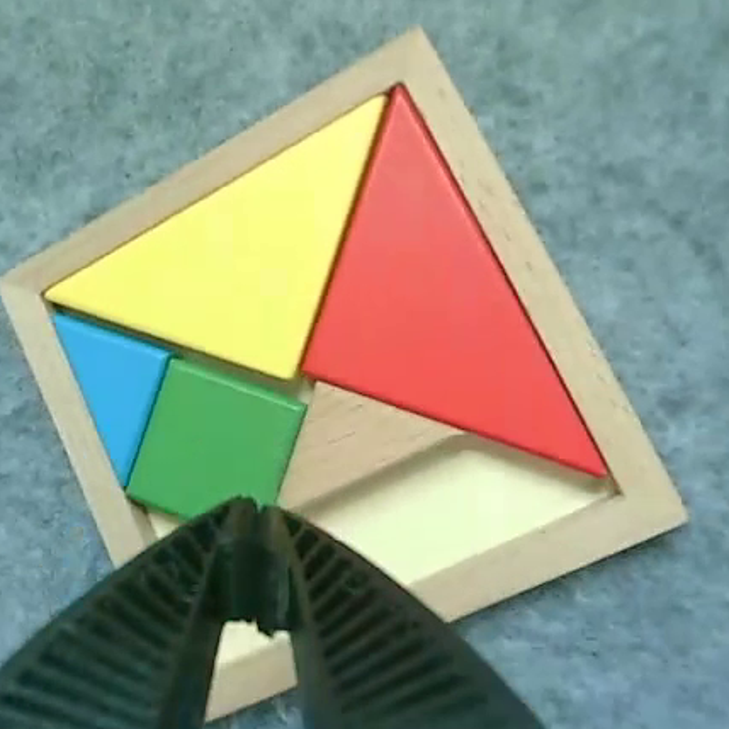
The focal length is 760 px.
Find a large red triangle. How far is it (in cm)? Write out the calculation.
Location: (440, 310)
Opposite edges: (316, 379), (505, 278)
Span in the image = sqrt((505 - 316)^2 + (379 - 278)^2) = 214 px
Actual span ≈ 4.6 cm
Distance = focal length * actual span / span in the image = 760 * 4.6 / 214 = 16.3 cm
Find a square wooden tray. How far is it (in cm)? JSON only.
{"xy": [644, 498], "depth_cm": 15.4}
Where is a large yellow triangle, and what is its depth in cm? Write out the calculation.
Location: (228, 259)
Opposite edges: (214, 194), (303, 347)
Span in the image = sqrt((303 - 214)^2 + (347 - 194)^2) = 177 px
Actual span ≈ 4.2 cm
Distance = focal length * actual span / span in the image = 760 * 4.2 / 177 = 18.0 cm
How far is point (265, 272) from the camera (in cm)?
17.5
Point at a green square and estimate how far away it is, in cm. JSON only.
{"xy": [216, 440], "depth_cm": 17.6}
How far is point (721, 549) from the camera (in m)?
0.158
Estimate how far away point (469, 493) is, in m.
0.169
